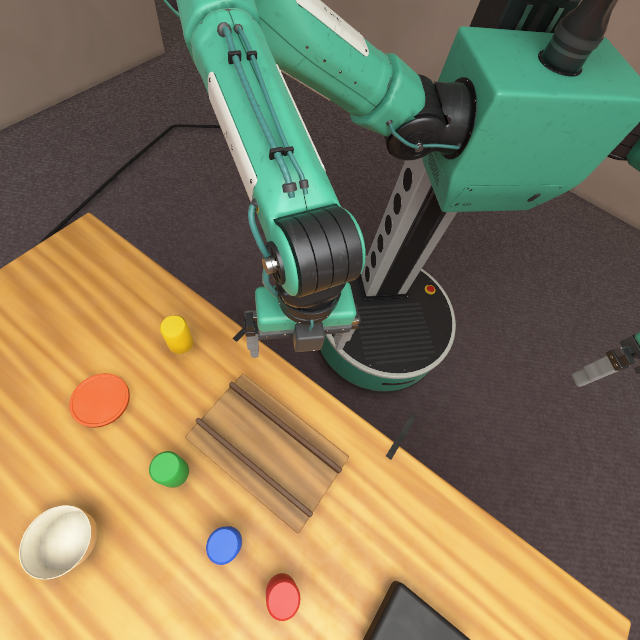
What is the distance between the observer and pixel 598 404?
1.804 m

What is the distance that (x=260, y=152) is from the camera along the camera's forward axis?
0.338 m

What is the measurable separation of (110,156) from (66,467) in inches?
76.38

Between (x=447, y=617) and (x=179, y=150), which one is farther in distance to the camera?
(x=179, y=150)

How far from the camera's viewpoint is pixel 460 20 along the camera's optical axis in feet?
7.329

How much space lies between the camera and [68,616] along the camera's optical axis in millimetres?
640

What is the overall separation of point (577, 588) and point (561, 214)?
2.263m

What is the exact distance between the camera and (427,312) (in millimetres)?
1590

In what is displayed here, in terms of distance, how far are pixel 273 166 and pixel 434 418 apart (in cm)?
154.3

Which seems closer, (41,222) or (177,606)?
(177,606)

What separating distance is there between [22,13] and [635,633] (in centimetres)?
375.4

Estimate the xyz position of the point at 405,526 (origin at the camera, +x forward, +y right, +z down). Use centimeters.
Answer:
(77.3, 17.3, 41.8)

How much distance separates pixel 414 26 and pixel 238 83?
269.9 centimetres

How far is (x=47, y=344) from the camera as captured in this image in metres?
0.847

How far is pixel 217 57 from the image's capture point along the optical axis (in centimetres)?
36.0

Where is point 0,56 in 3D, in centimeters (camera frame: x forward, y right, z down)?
(191.2, -159.9, -131.9)

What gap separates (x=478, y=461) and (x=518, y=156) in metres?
1.290

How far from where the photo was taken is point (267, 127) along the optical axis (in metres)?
0.330

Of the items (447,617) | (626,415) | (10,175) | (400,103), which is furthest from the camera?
(10,175)

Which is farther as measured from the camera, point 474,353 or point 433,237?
point 474,353

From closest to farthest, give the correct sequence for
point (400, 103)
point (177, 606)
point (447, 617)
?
point (400, 103)
point (177, 606)
point (447, 617)

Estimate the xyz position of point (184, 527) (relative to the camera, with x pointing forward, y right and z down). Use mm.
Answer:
(721, -256, 392)

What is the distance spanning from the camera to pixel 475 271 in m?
2.085
